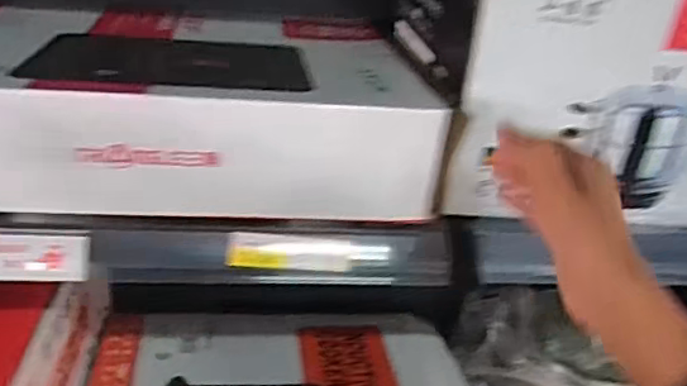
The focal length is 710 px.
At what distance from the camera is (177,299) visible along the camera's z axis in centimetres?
97.5

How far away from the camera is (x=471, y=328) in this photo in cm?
104.2

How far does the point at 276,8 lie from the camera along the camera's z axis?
1035 mm

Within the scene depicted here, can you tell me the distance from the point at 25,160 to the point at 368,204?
0.825 feet

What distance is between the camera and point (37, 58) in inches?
21.93

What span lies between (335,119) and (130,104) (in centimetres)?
14.6

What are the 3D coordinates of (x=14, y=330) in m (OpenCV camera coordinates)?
(-0.306, 0.128, 0.652)

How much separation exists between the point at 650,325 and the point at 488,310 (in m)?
0.59

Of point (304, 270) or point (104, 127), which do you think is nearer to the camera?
point (104, 127)

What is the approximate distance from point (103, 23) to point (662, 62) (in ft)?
1.75

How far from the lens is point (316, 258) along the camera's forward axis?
0.57 metres

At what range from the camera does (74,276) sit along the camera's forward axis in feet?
1.77

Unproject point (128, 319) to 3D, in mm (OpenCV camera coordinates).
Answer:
(-294, 173, 961)

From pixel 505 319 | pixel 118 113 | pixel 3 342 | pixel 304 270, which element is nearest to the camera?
pixel 118 113

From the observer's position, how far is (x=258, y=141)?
513mm

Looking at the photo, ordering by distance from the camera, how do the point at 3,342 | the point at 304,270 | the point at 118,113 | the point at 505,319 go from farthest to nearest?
the point at 505,319, the point at 3,342, the point at 304,270, the point at 118,113

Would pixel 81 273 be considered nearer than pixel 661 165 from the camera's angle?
Yes

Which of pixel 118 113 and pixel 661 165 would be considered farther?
pixel 661 165

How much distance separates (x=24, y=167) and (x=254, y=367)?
44.8cm

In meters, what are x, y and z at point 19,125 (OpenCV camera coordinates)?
(-0.227, -0.047, 0.494)

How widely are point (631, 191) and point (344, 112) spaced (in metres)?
0.28

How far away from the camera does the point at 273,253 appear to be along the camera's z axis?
1.851 feet

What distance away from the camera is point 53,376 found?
0.70m
